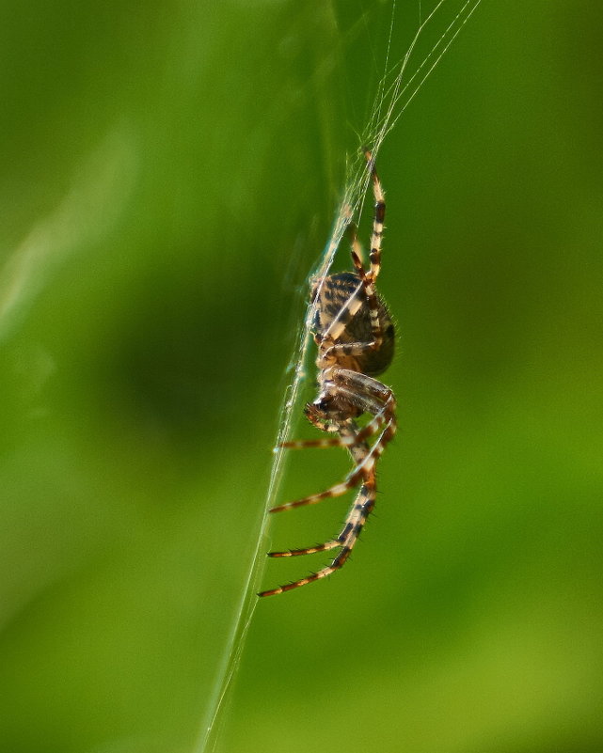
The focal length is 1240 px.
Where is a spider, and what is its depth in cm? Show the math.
Pixel: (348, 386)
Edges: (325, 574), (371, 153)
Apparent size = sqrt((371 - 325)^2 + (574 - 153)^2) = 424 px
True size: about 2.4 cm
Depth = focal length * true size / apparent size = 1240 * 2.4 / 424 = 7.0 cm
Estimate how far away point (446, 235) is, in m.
0.075
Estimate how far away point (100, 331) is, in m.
0.070
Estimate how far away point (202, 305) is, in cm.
7.0
